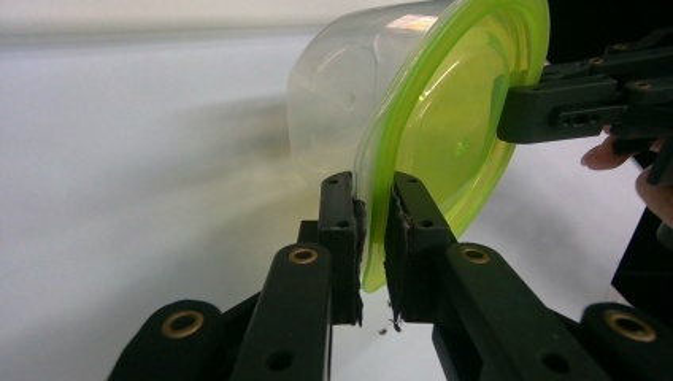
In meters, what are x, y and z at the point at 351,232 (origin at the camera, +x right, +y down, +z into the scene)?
(0.004, 0.010, 0.078)

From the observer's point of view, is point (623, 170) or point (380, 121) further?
point (623, 170)

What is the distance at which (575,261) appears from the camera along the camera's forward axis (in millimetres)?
255

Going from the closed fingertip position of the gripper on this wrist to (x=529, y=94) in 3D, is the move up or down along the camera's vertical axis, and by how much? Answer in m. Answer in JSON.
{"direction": "up", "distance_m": 0.040}

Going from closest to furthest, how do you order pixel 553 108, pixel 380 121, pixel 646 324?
pixel 646 324
pixel 380 121
pixel 553 108

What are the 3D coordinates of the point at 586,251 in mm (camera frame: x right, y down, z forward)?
(198, 49, 268)

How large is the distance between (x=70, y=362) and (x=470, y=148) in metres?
0.161

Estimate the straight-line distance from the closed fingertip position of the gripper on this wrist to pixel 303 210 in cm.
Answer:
6.4

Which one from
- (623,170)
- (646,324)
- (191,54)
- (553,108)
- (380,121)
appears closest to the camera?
(646,324)

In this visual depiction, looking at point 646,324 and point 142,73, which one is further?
point 142,73

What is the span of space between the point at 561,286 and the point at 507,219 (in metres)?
0.056

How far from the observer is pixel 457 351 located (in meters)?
0.068

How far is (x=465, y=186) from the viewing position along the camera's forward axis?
0.510 feet

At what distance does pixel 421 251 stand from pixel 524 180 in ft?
0.811

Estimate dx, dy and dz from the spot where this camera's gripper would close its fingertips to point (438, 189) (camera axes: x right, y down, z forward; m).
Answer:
(0.034, -0.007, 0.037)

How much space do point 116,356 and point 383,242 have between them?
0.308 ft

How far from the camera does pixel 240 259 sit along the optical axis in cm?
14.4

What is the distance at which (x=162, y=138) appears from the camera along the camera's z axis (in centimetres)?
15.6

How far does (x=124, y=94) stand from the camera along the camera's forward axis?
0.158 m

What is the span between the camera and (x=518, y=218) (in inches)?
9.82

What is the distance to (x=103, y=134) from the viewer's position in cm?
14.5

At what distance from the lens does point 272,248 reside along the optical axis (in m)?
0.153

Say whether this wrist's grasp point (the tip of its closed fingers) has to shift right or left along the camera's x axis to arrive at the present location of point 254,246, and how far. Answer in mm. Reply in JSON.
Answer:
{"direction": "left", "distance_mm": 46}

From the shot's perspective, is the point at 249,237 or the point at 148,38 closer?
the point at 249,237

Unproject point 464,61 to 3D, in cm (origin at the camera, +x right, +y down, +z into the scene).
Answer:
(4.4, -4.4, 11.6)

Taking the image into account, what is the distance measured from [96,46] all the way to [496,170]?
7.59 inches

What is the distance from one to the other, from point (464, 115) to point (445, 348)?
3.61 inches
